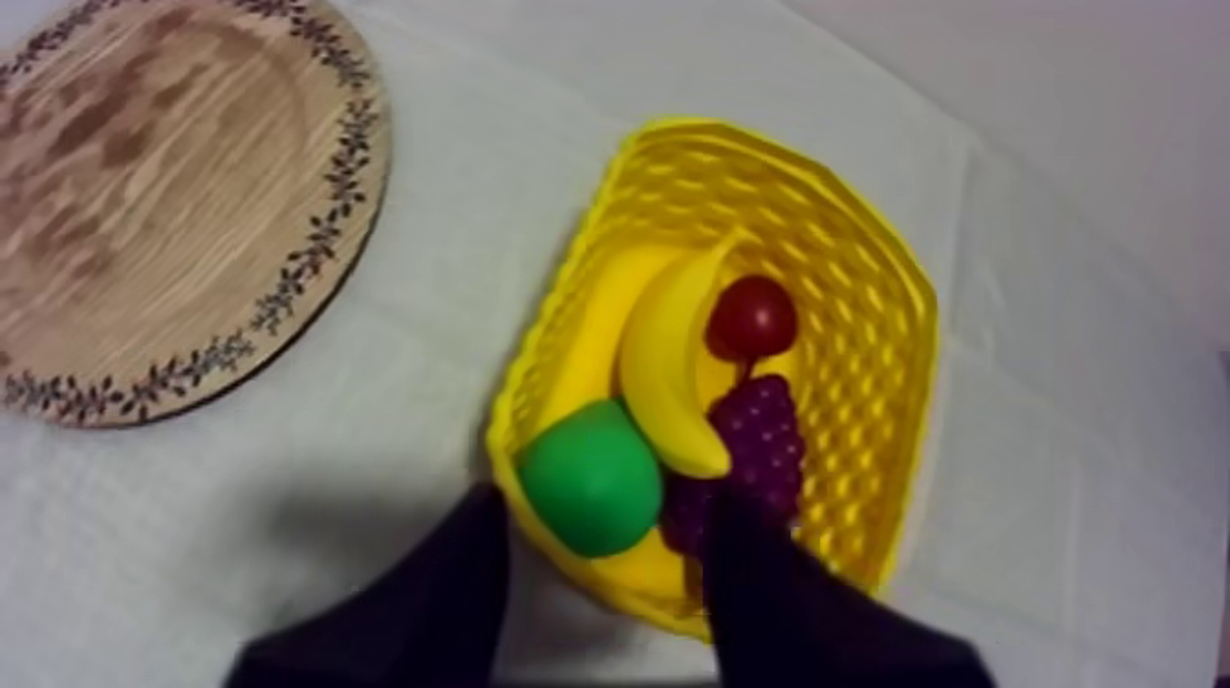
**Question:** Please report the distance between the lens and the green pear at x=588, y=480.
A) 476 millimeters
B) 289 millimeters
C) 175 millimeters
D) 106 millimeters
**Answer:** B

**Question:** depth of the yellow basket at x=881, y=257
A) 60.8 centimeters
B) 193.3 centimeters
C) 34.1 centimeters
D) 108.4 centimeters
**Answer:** C

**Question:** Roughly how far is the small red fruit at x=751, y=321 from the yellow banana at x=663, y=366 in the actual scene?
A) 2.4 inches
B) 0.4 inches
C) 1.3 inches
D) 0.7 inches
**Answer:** A

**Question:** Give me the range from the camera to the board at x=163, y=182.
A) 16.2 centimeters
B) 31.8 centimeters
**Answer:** B

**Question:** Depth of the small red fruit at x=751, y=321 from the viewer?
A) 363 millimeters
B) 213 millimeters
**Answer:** A

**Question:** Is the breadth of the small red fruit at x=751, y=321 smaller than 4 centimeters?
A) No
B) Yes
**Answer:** A

